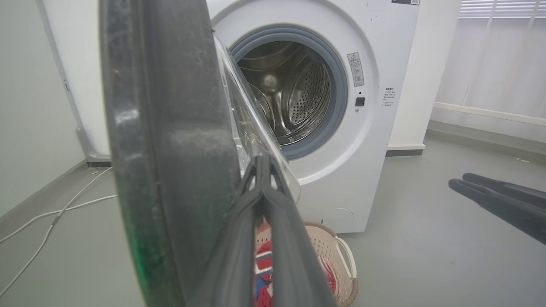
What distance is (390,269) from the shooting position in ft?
2.099

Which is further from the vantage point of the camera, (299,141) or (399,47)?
(299,141)

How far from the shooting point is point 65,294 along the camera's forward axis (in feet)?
1.846

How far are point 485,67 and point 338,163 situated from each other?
5.269 ft

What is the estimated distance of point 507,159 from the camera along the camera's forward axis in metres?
1.242

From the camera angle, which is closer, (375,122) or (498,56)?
(375,122)

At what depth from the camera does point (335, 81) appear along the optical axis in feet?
1.712

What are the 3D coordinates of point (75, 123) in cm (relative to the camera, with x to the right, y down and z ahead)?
(-101.6, -15.2, 104.0)

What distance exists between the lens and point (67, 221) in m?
0.817

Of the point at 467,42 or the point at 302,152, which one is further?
the point at 467,42

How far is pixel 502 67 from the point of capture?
129.2cm

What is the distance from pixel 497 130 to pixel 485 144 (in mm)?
212

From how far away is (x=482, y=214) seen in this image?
2.703ft

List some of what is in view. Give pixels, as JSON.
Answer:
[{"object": "door", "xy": [166, 127]}]

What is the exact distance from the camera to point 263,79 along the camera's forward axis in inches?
34.05

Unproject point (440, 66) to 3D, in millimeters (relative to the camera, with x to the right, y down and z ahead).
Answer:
(897, -464, 1085)

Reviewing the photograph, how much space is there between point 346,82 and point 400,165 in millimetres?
916

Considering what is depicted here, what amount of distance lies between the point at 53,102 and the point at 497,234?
191.8cm
